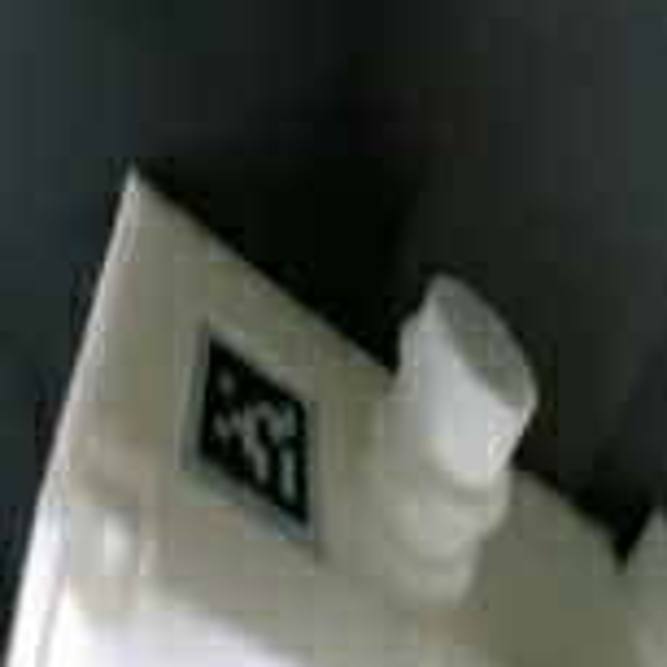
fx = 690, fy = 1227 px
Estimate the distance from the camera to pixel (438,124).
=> about 5.4 inches
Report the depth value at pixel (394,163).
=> about 5.4 inches
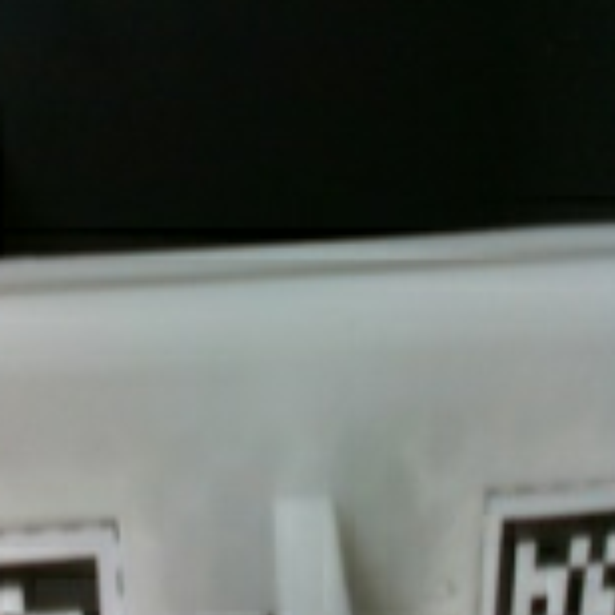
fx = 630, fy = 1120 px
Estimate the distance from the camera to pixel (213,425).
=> about 3.6 inches
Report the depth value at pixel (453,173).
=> about 5.3 inches
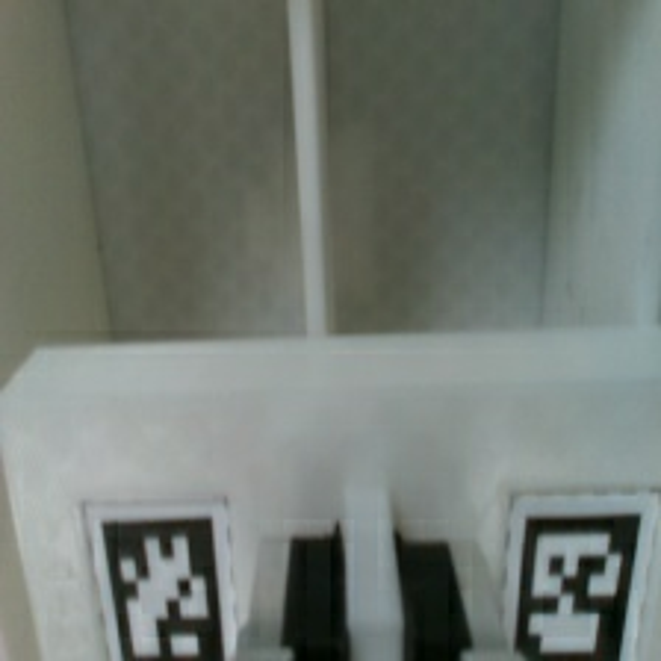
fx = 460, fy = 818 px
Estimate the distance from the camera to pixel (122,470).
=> about 2.8 inches
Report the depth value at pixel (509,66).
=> about 4.7 inches
